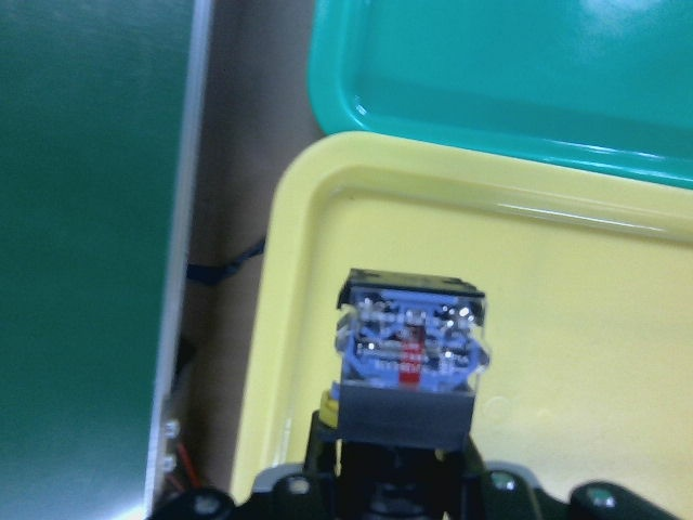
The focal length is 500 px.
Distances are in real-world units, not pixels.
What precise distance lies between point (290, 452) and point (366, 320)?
138mm

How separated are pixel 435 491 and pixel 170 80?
153mm

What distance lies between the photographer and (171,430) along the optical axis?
0.654 feet

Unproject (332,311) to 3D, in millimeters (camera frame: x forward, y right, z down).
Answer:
(238, -10, 26)

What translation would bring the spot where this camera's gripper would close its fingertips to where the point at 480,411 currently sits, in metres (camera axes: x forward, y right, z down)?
(0.107, 0.057, 0.022)

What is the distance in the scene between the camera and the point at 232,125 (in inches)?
9.35

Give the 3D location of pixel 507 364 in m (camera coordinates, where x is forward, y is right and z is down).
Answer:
(0.265, 0.082, 0.057)

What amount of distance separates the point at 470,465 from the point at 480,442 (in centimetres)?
16.3

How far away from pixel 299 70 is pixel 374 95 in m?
0.04

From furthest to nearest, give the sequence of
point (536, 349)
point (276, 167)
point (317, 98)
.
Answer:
point (536, 349)
point (276, 167)
point (317, 98)

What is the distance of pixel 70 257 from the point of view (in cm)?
17.8

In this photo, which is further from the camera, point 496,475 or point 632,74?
point 632,74

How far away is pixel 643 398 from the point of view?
0.28 m

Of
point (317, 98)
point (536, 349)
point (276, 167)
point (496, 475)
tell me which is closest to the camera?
point (496, 475)

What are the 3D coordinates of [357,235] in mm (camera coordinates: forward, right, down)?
(241, 2, -10)

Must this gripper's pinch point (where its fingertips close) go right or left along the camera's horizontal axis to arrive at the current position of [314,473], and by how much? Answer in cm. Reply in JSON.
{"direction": "left", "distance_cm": 2.0}

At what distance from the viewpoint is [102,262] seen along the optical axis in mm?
180

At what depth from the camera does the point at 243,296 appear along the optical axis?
253 mm

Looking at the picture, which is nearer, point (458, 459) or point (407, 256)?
point (458, 459)

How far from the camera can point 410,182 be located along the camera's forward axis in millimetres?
223

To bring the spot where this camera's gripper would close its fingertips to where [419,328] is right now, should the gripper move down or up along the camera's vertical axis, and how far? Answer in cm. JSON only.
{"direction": "up", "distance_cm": 4.1}

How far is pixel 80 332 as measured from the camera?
0.18 m

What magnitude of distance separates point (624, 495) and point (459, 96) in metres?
0.19

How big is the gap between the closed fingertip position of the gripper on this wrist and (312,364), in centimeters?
8.4

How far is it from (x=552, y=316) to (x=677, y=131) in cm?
11.7

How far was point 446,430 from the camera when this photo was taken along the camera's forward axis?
0.12 meters

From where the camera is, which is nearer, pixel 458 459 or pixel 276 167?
pixel 458 459
